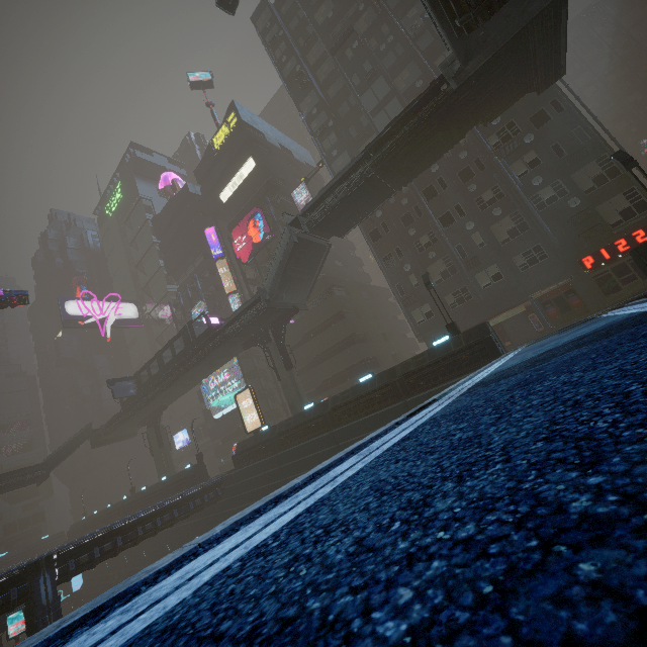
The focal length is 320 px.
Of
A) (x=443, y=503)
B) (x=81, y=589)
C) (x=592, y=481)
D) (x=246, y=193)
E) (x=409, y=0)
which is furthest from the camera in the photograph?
(x=81, y=589)

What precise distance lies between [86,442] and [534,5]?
103 m

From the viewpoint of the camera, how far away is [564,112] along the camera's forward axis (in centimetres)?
2381

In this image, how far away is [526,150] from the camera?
78.6 feet

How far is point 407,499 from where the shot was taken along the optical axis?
1.32 m

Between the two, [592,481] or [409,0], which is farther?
[409,0]

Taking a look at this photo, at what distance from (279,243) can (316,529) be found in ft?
86.9

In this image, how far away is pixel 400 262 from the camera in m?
29.7

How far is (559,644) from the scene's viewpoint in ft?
1.50

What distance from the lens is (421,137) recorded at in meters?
20.6

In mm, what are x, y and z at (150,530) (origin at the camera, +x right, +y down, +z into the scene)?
(-12779, 15238, 23844)

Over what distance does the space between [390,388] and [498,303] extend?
1296cm

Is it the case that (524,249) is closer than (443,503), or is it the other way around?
(443,503)

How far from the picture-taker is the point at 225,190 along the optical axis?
45.0 metres

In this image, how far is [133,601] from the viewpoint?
1.71m

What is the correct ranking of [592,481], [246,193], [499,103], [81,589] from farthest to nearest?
[81,589] > [246,193] > [499,103] > [592,481]

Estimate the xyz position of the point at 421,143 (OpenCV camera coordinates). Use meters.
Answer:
(6.33, -11.71, 21.00)

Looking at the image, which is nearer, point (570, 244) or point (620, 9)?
point (570, 244)

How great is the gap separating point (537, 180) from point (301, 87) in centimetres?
2708

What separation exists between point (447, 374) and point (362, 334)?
1892cm

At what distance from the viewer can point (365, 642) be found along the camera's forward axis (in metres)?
0.63

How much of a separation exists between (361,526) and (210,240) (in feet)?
173

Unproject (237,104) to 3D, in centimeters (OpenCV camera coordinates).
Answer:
(-1202, -3042, 4497)
